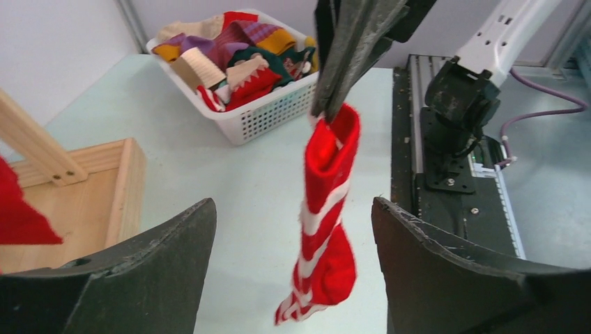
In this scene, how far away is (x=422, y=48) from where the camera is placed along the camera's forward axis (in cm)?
70.5

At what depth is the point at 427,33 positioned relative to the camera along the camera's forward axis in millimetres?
678

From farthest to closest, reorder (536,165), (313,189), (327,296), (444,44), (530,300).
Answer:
(444,44) → (536,165) → (327,296) → (313,189) → (530,300)

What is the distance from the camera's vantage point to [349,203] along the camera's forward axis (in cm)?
45.3

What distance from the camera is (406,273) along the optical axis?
3.90 inches

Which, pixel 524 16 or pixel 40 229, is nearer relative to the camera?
pixel 40 229

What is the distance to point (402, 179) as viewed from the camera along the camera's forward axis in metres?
0.48

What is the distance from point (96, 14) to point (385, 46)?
801 mm

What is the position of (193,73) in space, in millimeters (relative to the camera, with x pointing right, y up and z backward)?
(-186, 170, -535)

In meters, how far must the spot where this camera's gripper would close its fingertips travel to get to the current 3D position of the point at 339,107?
0.05

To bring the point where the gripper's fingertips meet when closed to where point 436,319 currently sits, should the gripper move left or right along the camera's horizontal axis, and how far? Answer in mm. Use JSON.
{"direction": "right", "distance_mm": 39}

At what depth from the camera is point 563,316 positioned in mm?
45

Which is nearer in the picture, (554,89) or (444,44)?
(554,89)

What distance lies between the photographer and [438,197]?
1.466 ft

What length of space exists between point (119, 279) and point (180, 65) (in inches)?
20.88

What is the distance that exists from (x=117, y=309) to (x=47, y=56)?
30.35 inches

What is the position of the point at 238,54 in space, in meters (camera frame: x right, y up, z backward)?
(-0.110, 0.214, -0.560)

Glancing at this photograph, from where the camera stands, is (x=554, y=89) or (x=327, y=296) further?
(x=554, y=89)

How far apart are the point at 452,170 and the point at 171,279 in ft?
1.55

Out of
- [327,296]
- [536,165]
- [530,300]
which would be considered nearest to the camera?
[530,300]

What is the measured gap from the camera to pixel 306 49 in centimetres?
56.1

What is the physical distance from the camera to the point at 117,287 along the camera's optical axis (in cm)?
6.6

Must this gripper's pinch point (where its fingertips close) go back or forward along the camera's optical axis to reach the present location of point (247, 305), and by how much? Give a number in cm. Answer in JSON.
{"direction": "forward", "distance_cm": 21.3}

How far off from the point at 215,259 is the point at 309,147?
328 mm

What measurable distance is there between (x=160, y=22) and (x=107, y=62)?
0.17 metres

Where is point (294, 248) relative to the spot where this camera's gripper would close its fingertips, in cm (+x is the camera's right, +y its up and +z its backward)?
(-0.2, -9.2, -26.0)

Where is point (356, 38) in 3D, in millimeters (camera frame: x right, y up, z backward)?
(26, 57, -131)
